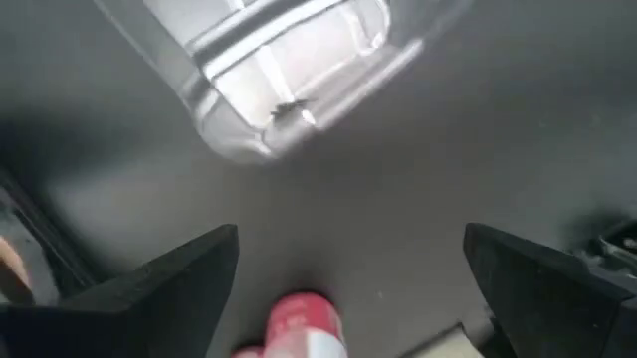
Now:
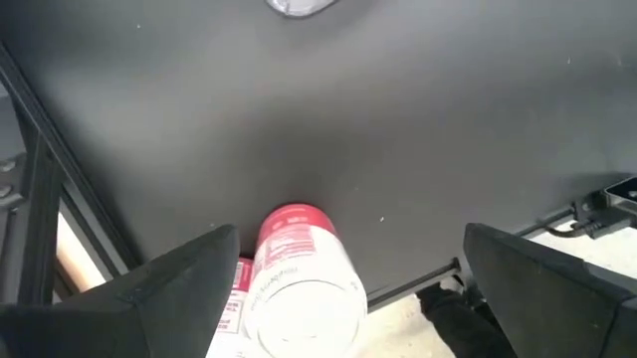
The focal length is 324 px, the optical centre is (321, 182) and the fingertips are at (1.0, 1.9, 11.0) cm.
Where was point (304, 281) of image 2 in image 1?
out of view
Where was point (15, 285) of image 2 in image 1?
out of view
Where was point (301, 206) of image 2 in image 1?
[302, 297]
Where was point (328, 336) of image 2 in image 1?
out of view
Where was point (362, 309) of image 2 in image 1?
out of view
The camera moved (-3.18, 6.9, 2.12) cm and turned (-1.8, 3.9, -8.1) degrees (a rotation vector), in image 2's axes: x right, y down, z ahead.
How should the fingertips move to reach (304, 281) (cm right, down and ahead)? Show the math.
In image 1: out of view, so can't triangulate
Depth ≈ 16.2 cm
Right of the camera = (x - centre x) × depth / focal length = (304 - 321) × 16.2 / 324 = -0.8 cm
Down from the camera = (y - centre y) × depth / focal length = (281 - 182) × 16.2 / 324 = 5.0 cm
From the fingertips = (right, down, depth) - fingertips = (-0.8, 5.0, 16.2) - (1.0, 1.9, 11.0) = (-1.8, 3.1, 5.2) cm
Would the fingertips close on that exact spot? no
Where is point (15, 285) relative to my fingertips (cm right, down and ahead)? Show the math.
In image 1: out of view, so can't triangulate
Depth ≈ 15.9 cm
Right of the camera ≈ -15.2 cm
Down from the camera ≈ 5.2 cm
From the fingertips = (right, down, depth) - fingertips = (-15.2, 5.2, 15.9) - (1.0, 1.9, 11.0) = (-16.2, 3.3, 4.9) cm
Would the fingertips close on that exact spot? no
